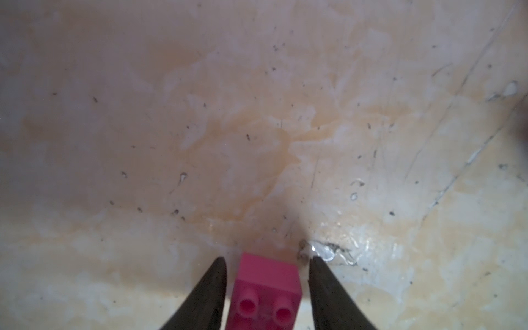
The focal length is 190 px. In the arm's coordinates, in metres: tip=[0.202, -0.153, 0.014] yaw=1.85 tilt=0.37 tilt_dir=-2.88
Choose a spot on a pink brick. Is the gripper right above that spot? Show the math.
Pink brick: pixel (266, 285)
Spot straight below the gripper: (266, 267)
Offset right in the picture ≈ 0.000 m
Offset up in the picture ≈ 0.000 m
Picture right, in the arm's axes = (cos(yaw), sin(yaw)) = (cos(1.85), sin(1.85)) = (-0.276, 0.961)
Picture up, in the arm's axes = (-sin(yaw), cos(yaw)) = (-0.961, -0.276)
Move = offset right × picture right + offset up × picture up = 0.000 × (-0.276, 0.961) + 0.000 × (-0.961, -0.276) = (0.000, 0.000) m
New position = tip + move = (0.202, -0.153) + (0.000, 0.000) = (0.202, -0.153) m
Length of the move = √(0.000² + 0.000²) = 0.000 m
Lined up (within 0.02 m)? 0.000 < 0.02, so yes
